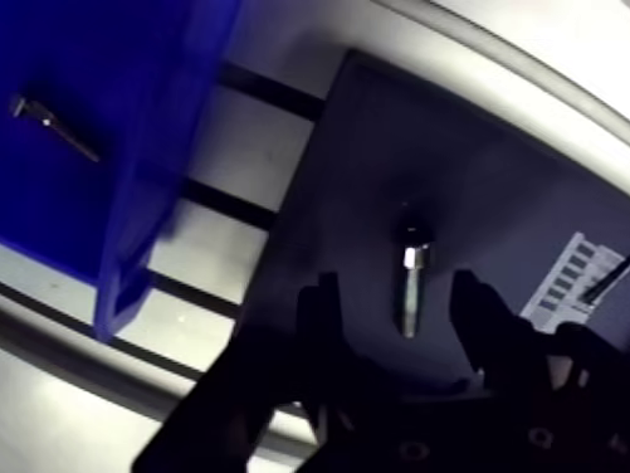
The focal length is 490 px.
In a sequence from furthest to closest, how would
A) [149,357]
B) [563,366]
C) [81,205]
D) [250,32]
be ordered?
[149,357], [81,205], [250,32], [563,366]

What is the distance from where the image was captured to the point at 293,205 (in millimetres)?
165

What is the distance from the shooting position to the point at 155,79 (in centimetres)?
10.0

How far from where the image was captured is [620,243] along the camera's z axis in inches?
7.17

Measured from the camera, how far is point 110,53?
16.6 cm

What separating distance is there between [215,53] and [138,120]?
0.068 meters

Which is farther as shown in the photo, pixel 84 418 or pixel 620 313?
pixel 84 418

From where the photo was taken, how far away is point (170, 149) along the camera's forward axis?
15.1 cm

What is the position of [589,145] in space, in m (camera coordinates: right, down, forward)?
(0.112, -0.037, 0.172)

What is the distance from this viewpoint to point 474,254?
0.622 feet

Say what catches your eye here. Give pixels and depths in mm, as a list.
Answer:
- tray [512, 189]: 176 mm

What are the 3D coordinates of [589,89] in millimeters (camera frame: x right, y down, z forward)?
(108, -58, 162)

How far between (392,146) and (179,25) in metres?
0.097

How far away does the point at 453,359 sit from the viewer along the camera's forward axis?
0.704 ft

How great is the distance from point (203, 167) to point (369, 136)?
0.220 ft

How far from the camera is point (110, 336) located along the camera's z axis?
0.142 metres

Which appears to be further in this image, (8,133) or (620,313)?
(620,313)

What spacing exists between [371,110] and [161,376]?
17.7cm
